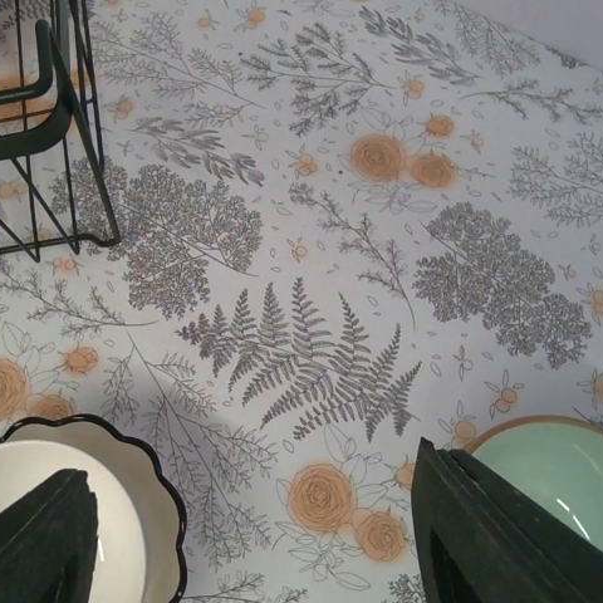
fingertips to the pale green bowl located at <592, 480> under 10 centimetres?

No

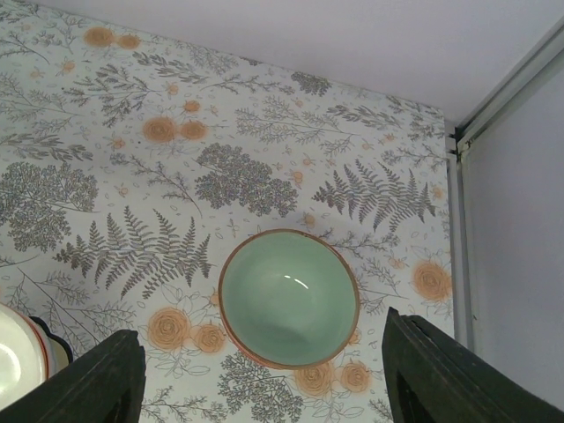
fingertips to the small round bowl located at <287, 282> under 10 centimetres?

No

